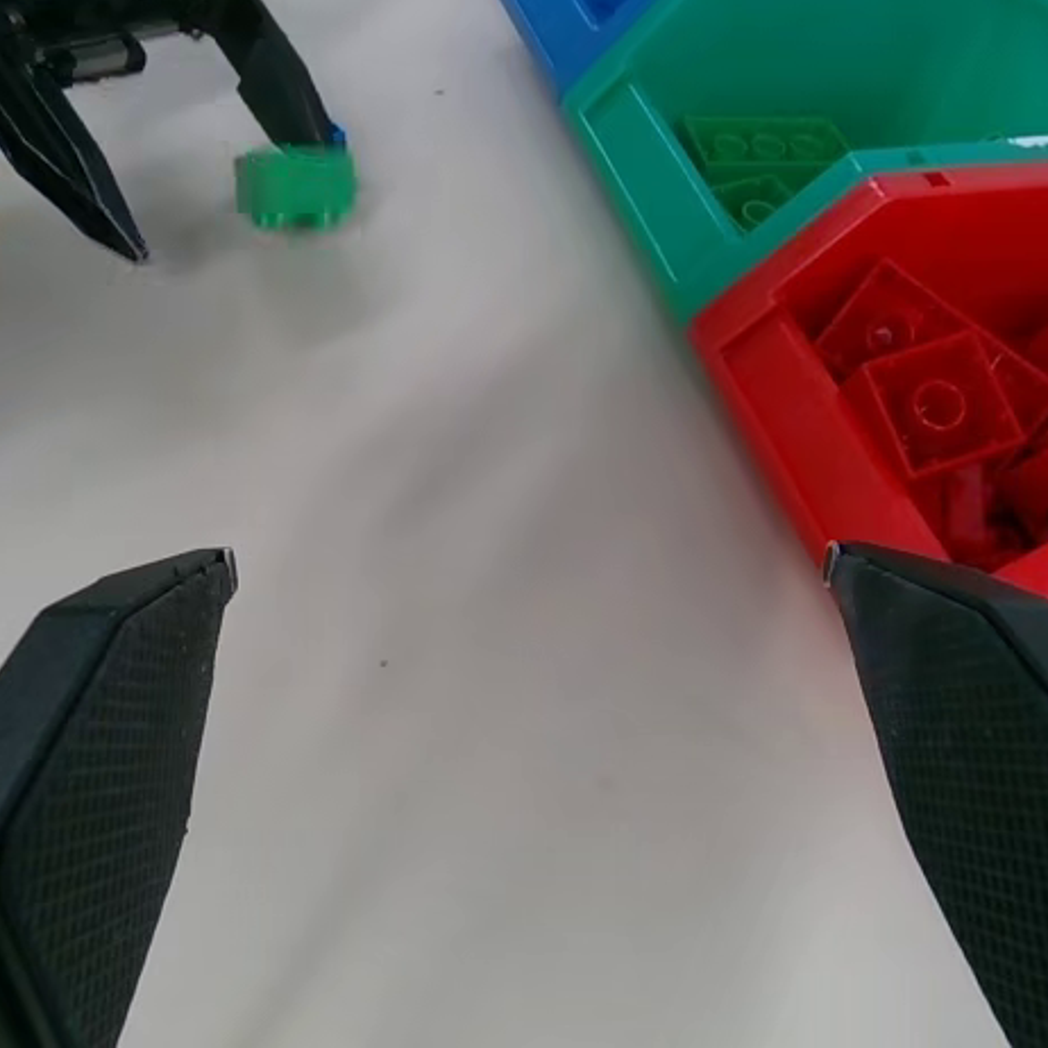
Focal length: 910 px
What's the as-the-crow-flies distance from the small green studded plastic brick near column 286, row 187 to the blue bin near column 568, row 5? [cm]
Around 13.6 cm, point to point.

